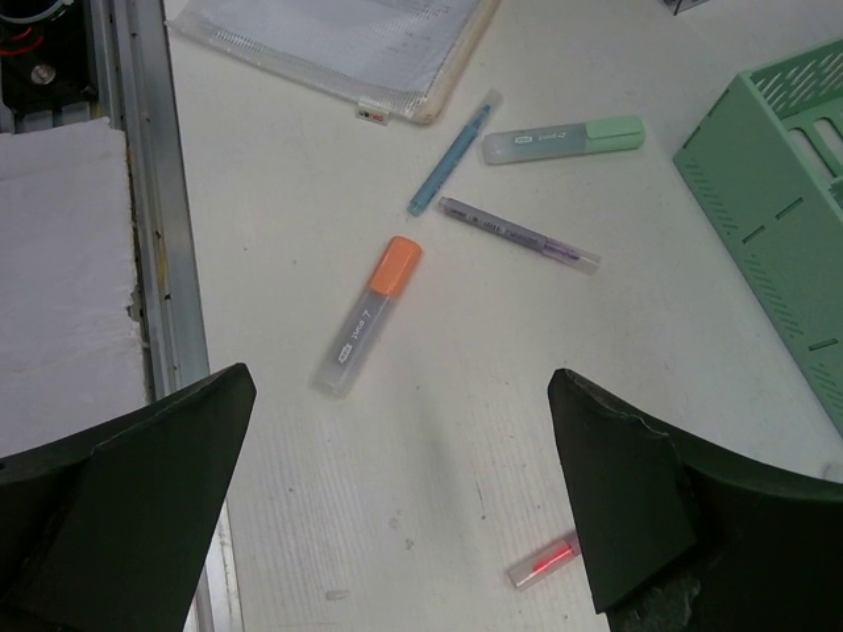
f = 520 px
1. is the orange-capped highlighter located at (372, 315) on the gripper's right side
no
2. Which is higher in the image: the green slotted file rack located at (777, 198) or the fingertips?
the green slotted file rack located at (777, 198)
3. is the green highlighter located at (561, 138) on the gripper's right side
yes
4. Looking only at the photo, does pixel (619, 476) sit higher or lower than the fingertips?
lower
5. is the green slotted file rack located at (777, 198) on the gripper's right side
yes
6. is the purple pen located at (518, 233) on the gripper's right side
yes
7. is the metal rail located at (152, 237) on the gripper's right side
no
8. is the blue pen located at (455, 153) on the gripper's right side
yes
